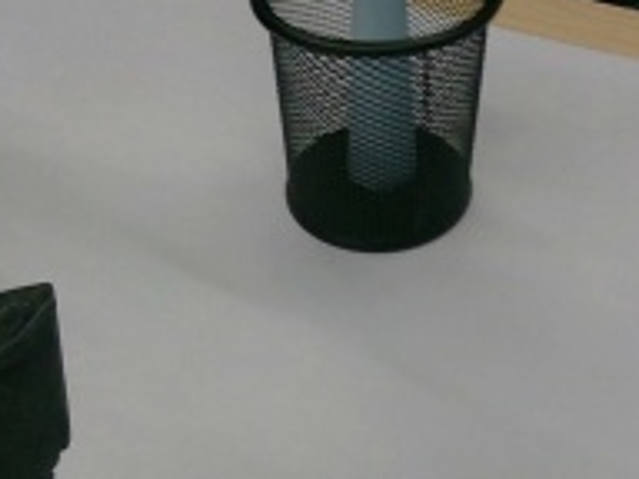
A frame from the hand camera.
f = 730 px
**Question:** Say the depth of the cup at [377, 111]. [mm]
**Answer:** 251

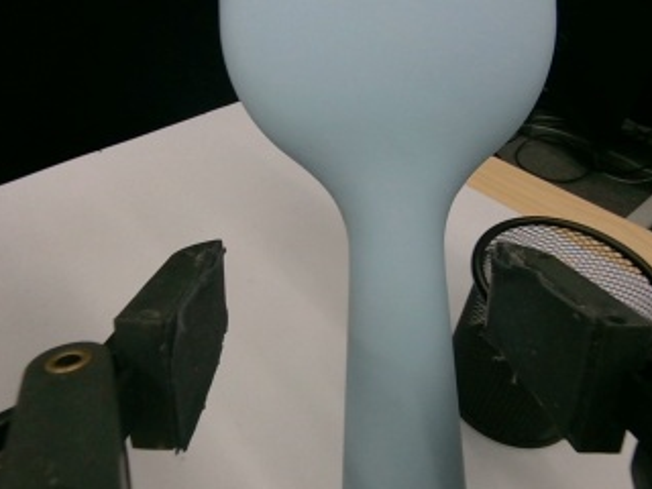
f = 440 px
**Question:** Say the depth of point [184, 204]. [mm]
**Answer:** 396

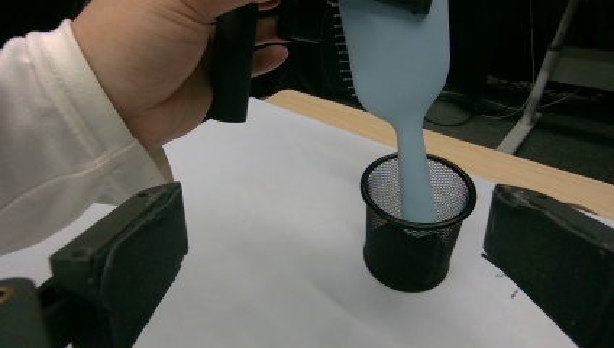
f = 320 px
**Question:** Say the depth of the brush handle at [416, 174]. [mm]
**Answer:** 234

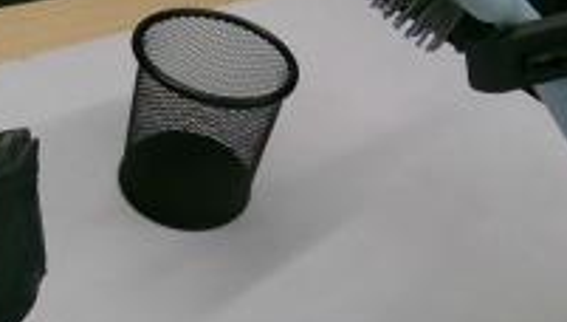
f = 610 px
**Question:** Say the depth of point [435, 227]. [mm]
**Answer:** 424

